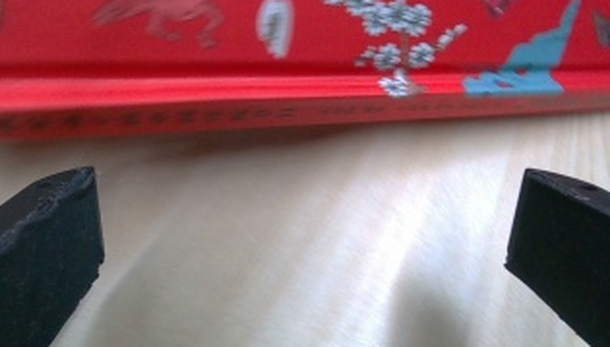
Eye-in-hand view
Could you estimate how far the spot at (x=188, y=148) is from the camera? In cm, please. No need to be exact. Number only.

13

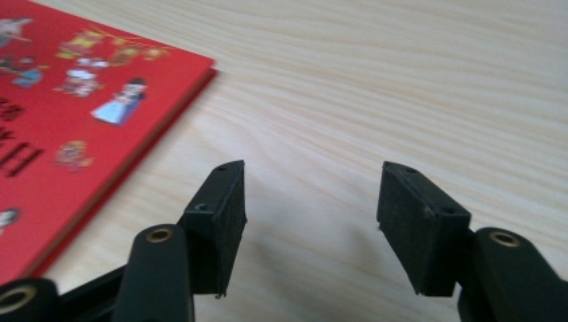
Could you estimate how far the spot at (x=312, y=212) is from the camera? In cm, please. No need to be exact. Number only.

12

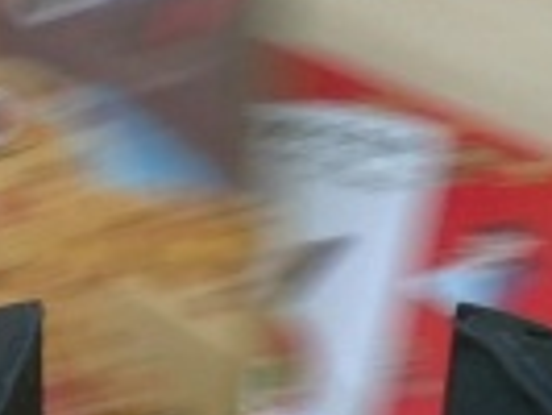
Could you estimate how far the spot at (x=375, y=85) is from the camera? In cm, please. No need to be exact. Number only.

25

